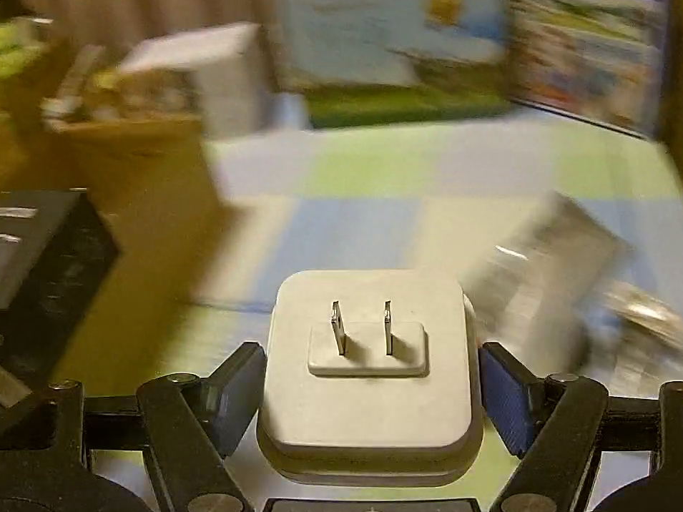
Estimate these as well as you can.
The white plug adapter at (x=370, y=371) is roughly 5.2 cm across.
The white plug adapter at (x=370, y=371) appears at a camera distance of 12.4 cm.
